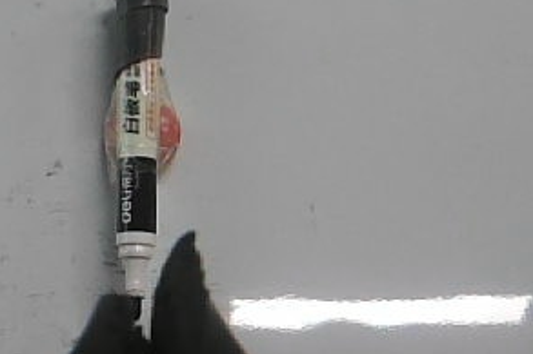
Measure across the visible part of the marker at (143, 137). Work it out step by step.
Actual span ≈ 2.8 cm
Edges: (106, 137), (179, 137)
Apparent span = 179 - 106 = 73 px
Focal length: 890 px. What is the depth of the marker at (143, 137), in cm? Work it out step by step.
Distance from the camera = focal length * actual span / apparent span = 890 * 2.8 / 73 = 34.1 cm
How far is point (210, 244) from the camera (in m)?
0.342
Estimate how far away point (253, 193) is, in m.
0.346
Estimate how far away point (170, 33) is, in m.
0.361
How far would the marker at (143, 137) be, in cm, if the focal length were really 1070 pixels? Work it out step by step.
Distance from the camera = focal length * actual span / apparent span = 1070 * 2.8 / 73 = 41.0 cm
